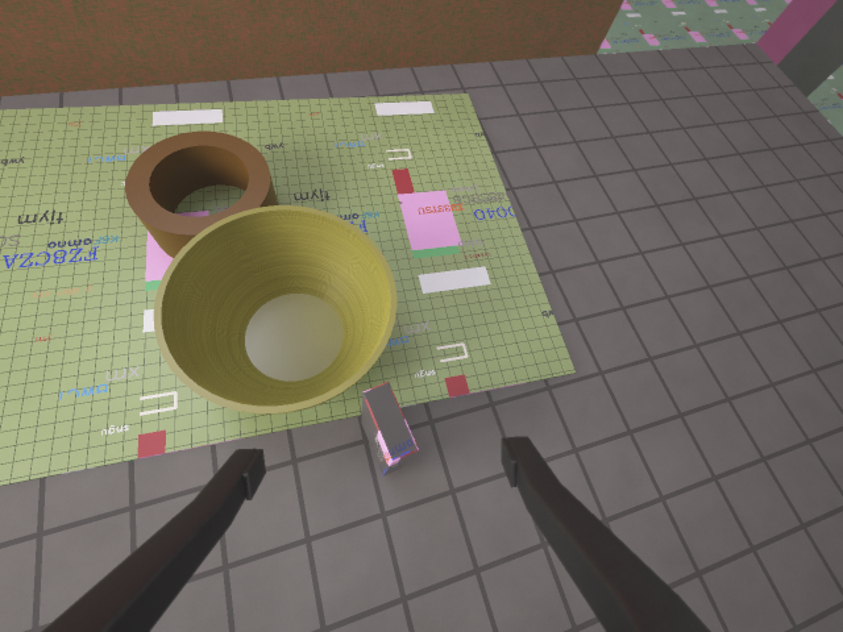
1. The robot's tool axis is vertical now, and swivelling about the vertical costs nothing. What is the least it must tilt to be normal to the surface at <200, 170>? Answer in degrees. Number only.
90
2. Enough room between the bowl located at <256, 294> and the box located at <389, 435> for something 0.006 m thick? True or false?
true
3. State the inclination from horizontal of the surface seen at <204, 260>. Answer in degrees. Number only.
71
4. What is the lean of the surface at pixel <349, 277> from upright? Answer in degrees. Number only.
31
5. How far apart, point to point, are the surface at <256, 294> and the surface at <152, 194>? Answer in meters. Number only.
0.113
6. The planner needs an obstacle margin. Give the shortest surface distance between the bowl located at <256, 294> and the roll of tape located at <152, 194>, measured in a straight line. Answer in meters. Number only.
0.013
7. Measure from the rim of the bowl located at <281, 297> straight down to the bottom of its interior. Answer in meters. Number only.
0.067
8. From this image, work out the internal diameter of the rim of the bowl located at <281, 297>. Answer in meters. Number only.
0.149
